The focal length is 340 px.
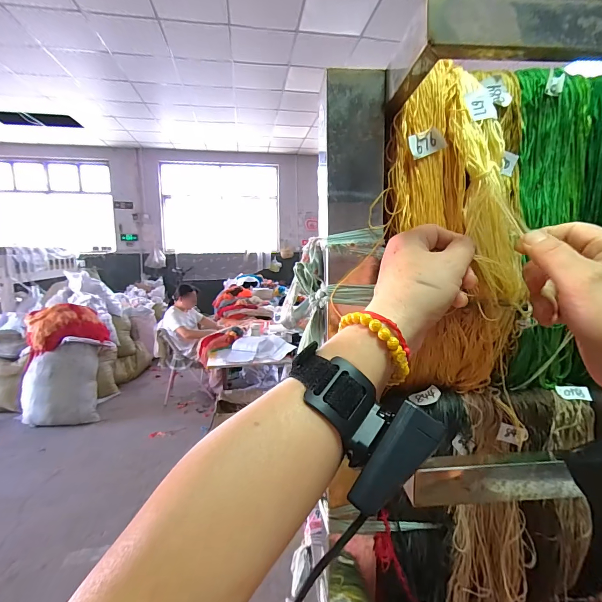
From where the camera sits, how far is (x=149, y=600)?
0.469 feet

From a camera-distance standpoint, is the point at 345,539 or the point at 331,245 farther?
the point at 331,245

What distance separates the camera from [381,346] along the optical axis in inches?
8.56

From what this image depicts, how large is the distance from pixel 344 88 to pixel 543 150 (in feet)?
0.608

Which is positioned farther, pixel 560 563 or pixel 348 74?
pixel 560 563

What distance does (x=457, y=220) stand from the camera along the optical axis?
0.293 metres

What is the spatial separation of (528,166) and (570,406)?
236mm

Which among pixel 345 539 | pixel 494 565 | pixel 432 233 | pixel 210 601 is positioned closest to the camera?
pixel 210 601

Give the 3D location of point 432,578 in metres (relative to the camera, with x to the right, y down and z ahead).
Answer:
(0.134, 0.281, 0.347)

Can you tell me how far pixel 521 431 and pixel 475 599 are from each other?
0.171m

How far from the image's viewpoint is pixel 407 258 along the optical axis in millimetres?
243

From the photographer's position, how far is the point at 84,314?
7.777ft

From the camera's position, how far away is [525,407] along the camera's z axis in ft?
1.117

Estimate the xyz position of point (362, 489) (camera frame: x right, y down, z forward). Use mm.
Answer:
(36, 109, 198)

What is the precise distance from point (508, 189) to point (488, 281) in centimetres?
8.7

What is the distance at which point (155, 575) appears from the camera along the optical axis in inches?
5.78

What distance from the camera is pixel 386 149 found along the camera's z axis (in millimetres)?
297

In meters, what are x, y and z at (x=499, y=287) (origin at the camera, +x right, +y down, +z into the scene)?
(0.172, -0.011, 0.296)

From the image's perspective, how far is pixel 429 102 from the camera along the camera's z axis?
0.931ft

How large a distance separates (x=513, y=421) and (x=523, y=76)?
31.4 cm

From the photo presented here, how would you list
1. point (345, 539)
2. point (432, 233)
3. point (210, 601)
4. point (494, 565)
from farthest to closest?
point (494, 565)
point (432, 233)
point (345, 539)
point (210, 601)

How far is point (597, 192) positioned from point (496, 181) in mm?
120

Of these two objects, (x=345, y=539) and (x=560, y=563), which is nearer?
(x=345, y=539)
